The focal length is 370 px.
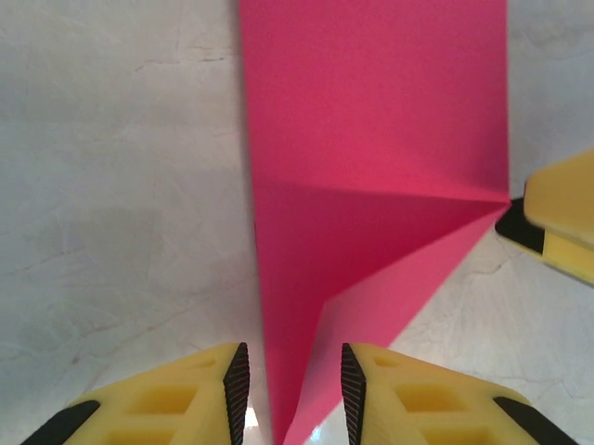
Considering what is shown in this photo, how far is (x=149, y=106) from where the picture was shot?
12.2 centimetres

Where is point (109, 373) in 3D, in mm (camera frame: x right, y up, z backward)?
(-57, -47, -114)

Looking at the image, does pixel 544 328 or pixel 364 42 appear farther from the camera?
pixel 544 328

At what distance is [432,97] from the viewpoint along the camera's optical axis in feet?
0.581

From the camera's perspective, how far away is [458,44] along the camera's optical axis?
18.7 centimetres

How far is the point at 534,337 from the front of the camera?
0.680 ft

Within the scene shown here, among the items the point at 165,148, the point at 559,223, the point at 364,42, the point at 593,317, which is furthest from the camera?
the point at 593,317

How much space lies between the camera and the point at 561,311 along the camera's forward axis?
0.721 ft

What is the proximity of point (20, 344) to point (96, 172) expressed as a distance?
55 mm

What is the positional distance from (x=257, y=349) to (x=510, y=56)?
0.211m

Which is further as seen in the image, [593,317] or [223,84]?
[593,317]

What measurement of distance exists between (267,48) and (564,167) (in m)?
0.108

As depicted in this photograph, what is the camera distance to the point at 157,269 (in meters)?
0.121

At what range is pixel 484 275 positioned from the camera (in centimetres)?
19.1

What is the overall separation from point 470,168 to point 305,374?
0.430ft

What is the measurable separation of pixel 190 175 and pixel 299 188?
0.042 m

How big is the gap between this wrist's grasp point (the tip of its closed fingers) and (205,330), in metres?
0.047

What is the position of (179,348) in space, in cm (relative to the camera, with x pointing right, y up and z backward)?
(-3.8, -4.2, -12.4)

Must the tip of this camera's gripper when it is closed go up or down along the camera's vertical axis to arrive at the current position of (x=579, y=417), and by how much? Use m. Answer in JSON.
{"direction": "down", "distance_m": 0.085}

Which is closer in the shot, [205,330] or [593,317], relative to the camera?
[205,330]

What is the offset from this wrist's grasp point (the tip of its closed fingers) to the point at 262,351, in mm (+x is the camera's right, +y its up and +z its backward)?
(-12, -13, -43)

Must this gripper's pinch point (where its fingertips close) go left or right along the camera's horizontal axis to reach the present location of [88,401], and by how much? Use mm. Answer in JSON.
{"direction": "left", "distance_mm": 36}

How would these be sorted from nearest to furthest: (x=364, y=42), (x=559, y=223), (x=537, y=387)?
(x=559, y=223)
(x=364, y=42)
(x=537, y=387)

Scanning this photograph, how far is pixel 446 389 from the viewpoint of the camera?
0.221 feet

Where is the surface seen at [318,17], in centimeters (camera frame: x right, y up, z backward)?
(1.1, 8.6, -15.1)

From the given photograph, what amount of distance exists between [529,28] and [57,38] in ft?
0.807

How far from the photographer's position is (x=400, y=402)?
0.063 m
